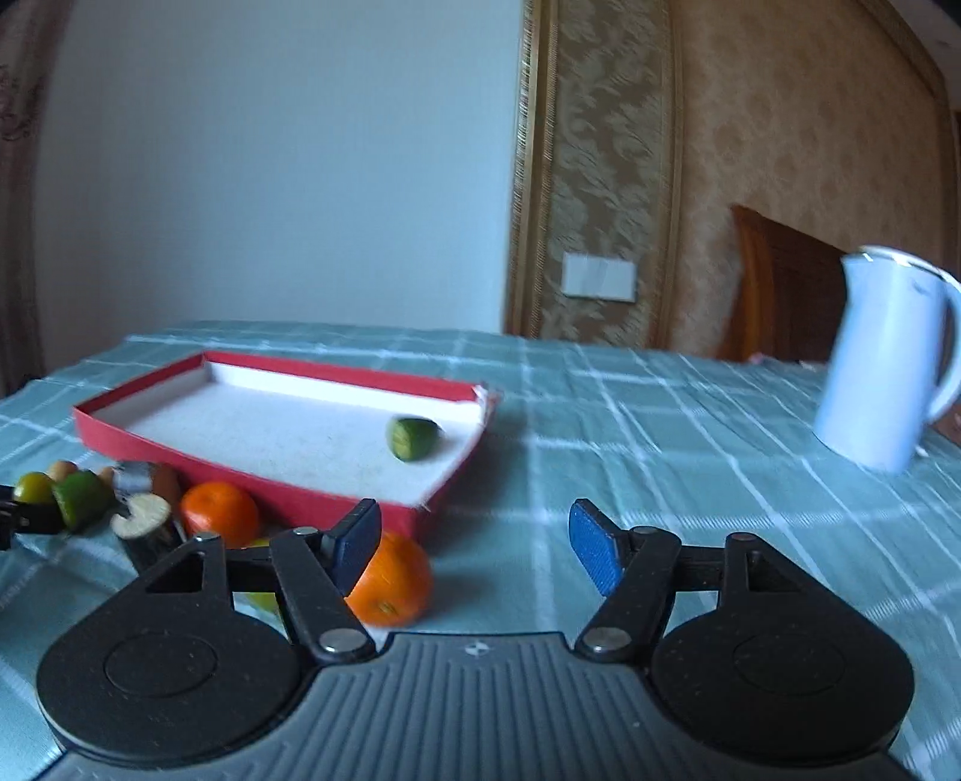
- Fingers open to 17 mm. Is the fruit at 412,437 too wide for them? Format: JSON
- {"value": true}
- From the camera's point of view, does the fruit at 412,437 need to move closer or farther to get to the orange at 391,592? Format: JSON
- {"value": "closer"}
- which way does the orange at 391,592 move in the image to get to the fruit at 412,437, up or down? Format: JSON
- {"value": "up"}
